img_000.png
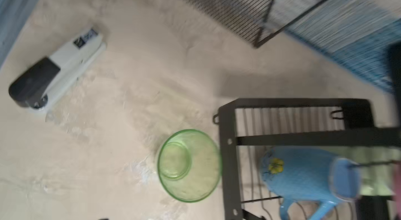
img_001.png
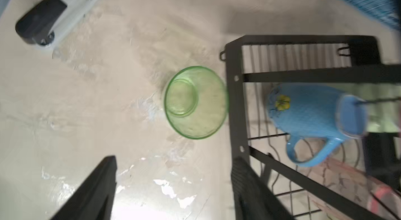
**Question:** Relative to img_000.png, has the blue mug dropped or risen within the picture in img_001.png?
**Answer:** Risen

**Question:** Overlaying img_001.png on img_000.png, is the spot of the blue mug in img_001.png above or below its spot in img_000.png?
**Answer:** Above

